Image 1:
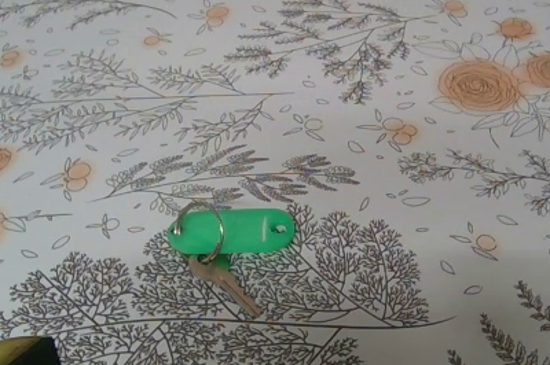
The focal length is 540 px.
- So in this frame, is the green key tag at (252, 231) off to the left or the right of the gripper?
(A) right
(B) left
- (B)
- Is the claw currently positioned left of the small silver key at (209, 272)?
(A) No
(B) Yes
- (A)
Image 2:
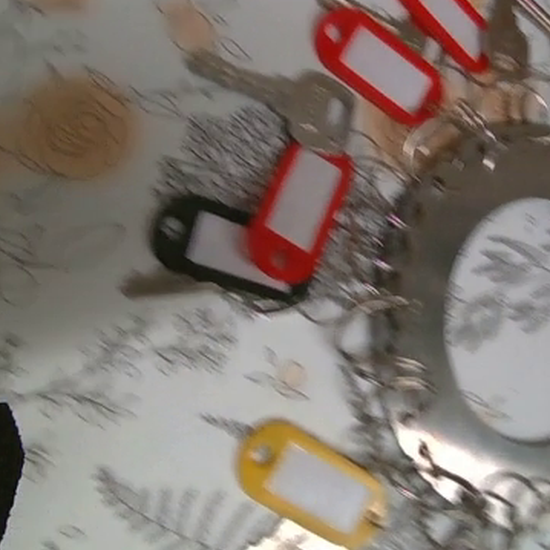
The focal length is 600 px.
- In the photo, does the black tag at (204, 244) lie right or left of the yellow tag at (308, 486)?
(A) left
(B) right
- (A)
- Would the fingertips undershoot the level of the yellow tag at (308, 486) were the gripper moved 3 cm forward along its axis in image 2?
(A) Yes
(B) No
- (A)
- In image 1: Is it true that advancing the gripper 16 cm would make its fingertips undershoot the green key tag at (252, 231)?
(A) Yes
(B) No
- (B)
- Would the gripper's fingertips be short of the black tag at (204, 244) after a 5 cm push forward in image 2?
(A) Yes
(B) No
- (A)
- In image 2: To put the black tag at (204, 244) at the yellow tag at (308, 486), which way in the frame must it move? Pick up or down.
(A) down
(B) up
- (A)
